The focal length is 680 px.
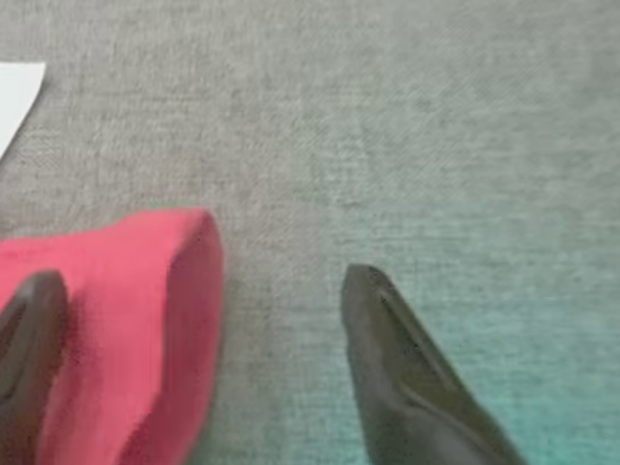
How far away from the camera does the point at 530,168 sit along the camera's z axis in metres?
0.129

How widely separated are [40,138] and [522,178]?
9.3 centimetres

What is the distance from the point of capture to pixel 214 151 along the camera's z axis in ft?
0.432

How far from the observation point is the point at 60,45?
0.486 feet

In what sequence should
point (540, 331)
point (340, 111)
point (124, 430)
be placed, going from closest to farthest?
point (124, 430)
point (540, 331)
point (340, 111)

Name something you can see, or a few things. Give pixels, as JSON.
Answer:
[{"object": "hem", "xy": [172, 264]}]

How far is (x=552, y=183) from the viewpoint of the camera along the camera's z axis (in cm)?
12.8

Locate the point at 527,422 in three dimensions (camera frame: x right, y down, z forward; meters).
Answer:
(0.032, 0.028, 0.107)

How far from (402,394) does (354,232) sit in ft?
0.139

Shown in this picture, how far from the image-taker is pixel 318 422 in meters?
0.107

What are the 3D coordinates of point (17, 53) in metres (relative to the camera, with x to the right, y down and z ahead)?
(-0.066, -0.041, 0.147)

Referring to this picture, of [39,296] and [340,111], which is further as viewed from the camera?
[340,111]

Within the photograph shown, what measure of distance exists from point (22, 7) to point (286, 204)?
86mm

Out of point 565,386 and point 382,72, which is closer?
point 565,386

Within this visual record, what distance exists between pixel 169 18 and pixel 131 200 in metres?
0.049

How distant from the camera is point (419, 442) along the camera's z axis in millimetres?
81

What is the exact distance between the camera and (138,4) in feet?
0.506

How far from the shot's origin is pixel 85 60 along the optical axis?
145mm
